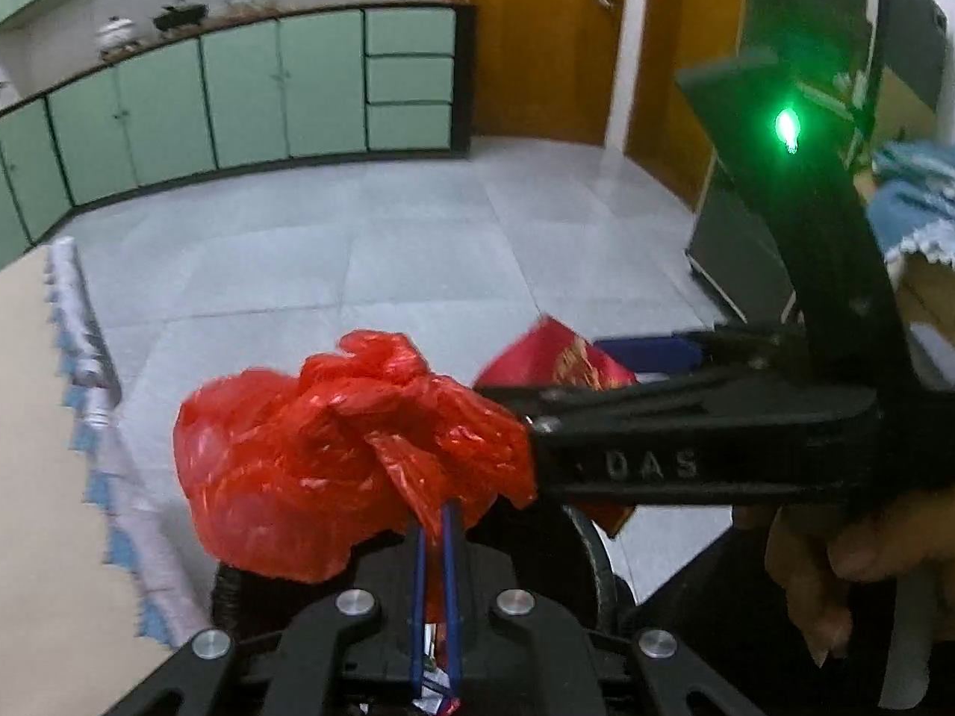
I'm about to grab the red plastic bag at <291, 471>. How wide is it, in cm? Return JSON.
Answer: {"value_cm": 5.1}
